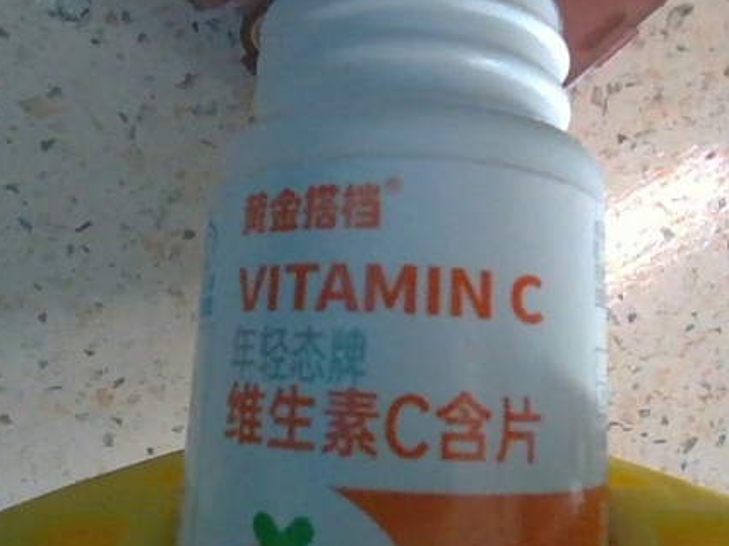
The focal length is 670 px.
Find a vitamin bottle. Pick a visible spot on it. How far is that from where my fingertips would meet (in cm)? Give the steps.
Where the fingertips would meet: at (385, 483), depth ≈ 9.3 cm
Vitamin bottle: at (403, 326), depth ≈ 5.2 cm
Forward = object depth − fingertip depth = 5.2 − 9.3 = -4.1 cm
Right of the fingertips ≈ 0.1 cm
Down from the fingertips ≈ -2.7 cm
Straight-line distance = √(forward² + right² + down²) = √((-4.1)² + 0.1² + (-2.7)²) = 4.9 cm
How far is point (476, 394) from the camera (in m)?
0.052
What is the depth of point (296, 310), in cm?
5.4
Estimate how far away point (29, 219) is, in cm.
11.4
